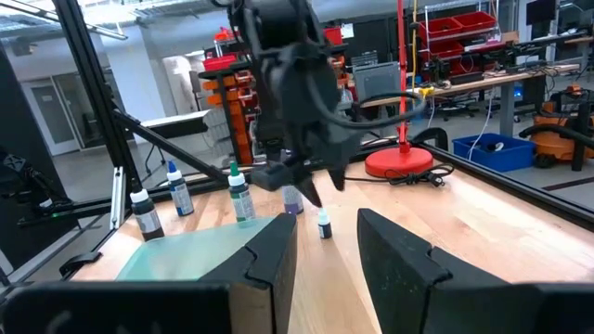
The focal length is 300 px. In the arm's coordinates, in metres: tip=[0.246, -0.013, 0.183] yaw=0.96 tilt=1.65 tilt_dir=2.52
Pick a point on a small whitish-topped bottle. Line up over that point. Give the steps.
Small whitish-topped bottle: at (323, 224)
Where the gripper would land: below the image
Offset right in the image ≈ -0.002 m
Offset up in the image ≈ 0.312 m
Image right, in the arm's axes = (cos(yaw), sin(yaw)) = (cos(0.96), sin(0.96)) = (0.574, 0.819)
Image up, in the arm's axes = (-sin(yaw), cos(yaw)) = (-0.819, 0.574)
Move = offset right × image right + offset up × image up = -0.002 × (0.574, 0.819) + 0.312 × (-0.819, 0.574) = (-0.257, 0.177) m
Goal = tip + move = (0.246, -0.013) + (-0.257, 0.177) = (-0.011, 0.164) m
Length of the move = √((-0.257)² + 0.177²) = 0.312 m
Lined up to begin with (within 0.02 m)? 0.312 ≥ 0.02, so no
